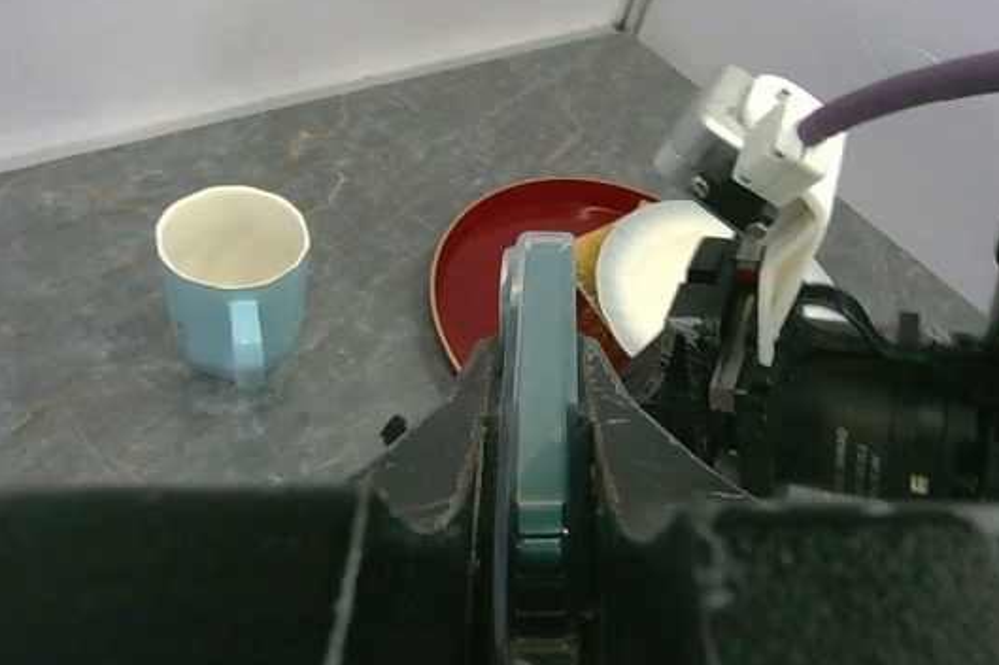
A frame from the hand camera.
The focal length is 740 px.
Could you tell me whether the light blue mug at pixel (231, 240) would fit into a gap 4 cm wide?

no

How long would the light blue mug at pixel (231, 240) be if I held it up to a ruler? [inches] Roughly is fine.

~5 in

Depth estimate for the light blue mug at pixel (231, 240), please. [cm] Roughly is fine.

~45 cm

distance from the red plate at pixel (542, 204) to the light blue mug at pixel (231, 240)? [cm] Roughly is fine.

~30 cm

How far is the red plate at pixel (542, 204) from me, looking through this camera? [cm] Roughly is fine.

~68 cm

